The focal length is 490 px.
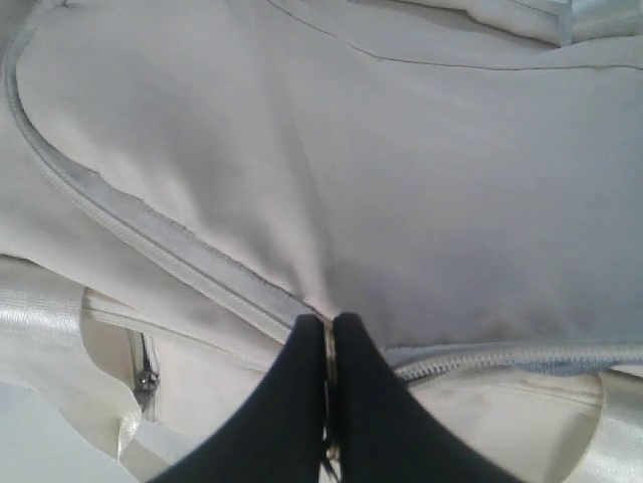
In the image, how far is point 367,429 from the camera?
72mm

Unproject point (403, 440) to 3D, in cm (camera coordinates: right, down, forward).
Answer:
(1.1, 3.0, 6.8)

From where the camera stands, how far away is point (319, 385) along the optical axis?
90 millimetres

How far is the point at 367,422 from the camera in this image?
2.89 inches

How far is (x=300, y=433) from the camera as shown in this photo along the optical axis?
0.239ft

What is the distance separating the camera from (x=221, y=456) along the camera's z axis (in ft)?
0.21

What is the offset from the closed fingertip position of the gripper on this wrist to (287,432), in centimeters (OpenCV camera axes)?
(-0.6, -0.1, -4.8)

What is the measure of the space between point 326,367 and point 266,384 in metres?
0.02

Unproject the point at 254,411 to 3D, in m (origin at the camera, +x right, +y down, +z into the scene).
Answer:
(-0.010, 0.029, 0.076)

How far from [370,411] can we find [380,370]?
0.01m

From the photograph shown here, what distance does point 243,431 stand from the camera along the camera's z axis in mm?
71

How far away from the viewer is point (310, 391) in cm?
8.4

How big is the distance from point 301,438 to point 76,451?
0.890 feet

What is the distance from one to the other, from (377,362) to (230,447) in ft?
0.11

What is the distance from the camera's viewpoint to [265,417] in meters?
0.07

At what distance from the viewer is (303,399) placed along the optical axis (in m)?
0.08

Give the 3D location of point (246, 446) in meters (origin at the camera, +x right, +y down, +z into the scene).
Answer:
(-0.010, 0.030, 0.067)
